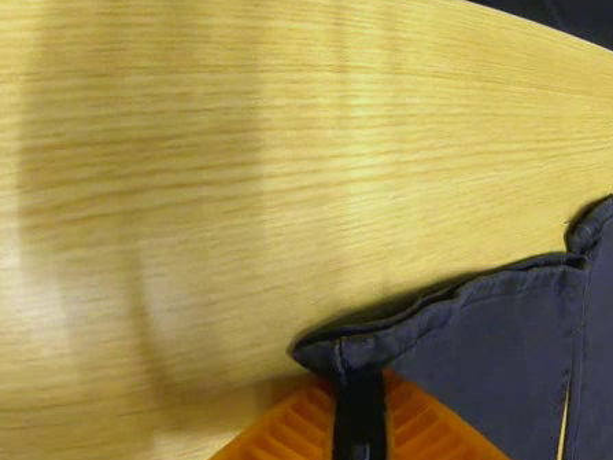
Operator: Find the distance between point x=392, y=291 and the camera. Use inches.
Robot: 7
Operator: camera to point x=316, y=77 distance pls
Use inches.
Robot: 6
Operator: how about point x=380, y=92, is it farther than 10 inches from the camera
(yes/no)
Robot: no
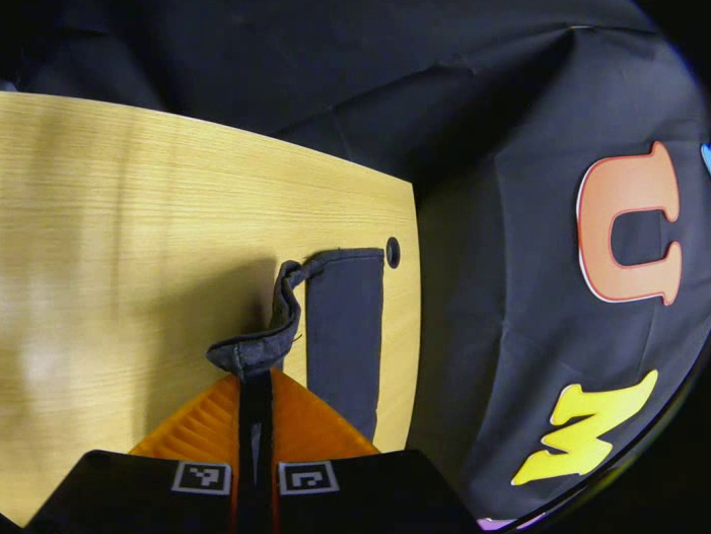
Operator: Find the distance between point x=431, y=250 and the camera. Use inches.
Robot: 27
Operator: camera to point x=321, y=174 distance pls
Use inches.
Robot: 15
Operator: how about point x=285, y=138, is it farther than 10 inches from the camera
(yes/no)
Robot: yes
